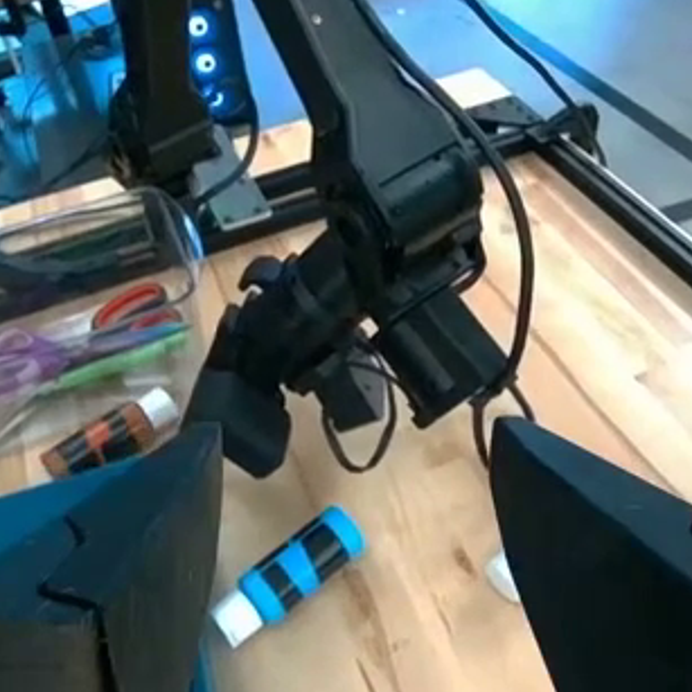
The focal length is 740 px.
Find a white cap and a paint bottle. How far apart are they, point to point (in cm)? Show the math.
White cap: at (240, 620), depth ≈ 42.0 cm
Paint bottle: at (323, 546), depth ≈ 44.0 cm
Difference across the image ≈ 6.1 cm
Depth difference = 44.0 − 42.0 = 2.0 cm
Distance = √(difference across the image² + depth difference²) = √(6.1² + 2.0²) = 6.4 cm
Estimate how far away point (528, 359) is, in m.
0.559
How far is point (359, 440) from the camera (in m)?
0.525
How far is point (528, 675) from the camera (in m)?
0.401
